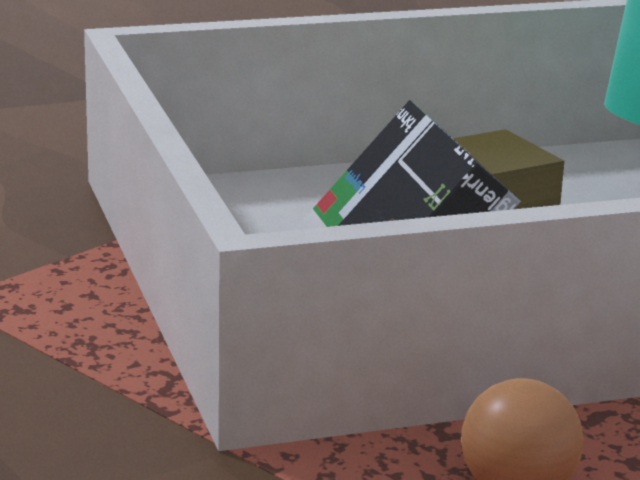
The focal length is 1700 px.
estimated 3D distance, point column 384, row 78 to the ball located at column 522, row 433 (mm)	319
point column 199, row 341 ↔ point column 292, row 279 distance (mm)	51
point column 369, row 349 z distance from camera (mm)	586
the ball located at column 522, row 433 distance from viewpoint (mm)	538
